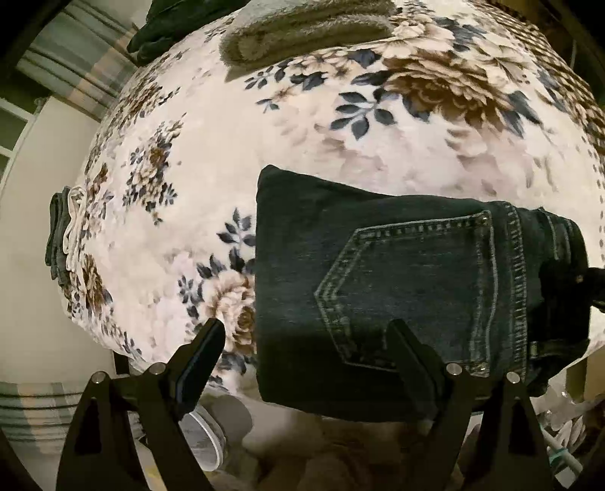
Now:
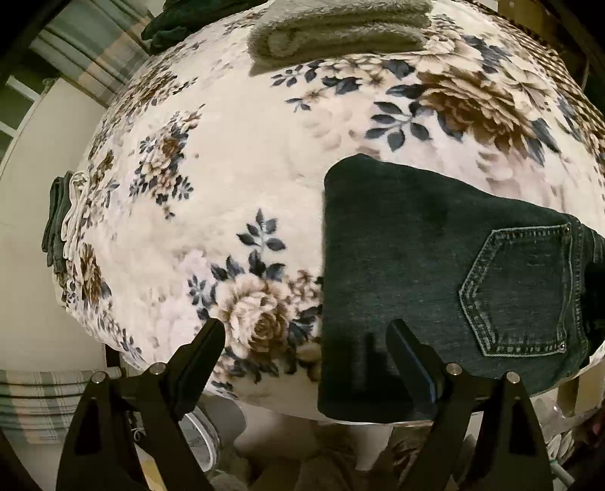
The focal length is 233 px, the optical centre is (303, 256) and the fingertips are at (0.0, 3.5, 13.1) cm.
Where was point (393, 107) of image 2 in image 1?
[358, 95]
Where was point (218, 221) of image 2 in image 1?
[204, 221]
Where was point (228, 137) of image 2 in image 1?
[207, 142]
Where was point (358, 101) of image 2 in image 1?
[324, 94]
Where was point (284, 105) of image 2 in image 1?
[256, 106]
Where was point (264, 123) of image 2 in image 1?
[238, 126]
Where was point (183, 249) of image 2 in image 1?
[173, 252]
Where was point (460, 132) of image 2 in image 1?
[427, 112]
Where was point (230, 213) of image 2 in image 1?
[213, 214]
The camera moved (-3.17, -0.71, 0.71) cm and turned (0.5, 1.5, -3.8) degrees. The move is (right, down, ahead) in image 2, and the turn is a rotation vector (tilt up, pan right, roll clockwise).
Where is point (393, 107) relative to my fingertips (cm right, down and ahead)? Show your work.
In image 1: (358, 95)
Lens distortion: too large to triangulate
Depth by eye ≈ 20.1 cm
Right of the camera ≈ 9.9 cm
Down from the camera ≈ -16.4 cm
Offset = (right, down, depth) - fingertips = (9.9, -16.4, 20.1) - (0.0, 3.5, 13.1) = (9.9, -19.9, 7.0) cm
Is that point where the fingertips would close? no
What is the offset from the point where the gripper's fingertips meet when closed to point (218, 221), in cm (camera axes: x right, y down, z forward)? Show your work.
In image 1: (204, 221)
Lens distortion: too large to triangulate
Depth by eye ≈ 25.3 cm
Right of the camera ≈ -9.8 cm
Down from the camera ≈ -4.1 cm
Offset = (right, down, depth) - fingertips = (-9.8, -4.1, 25.3) - (0.0, 3.5, 13.1) = (-9.8, -7.6, 12.2) cm
Is that point where the fingertips would close? no
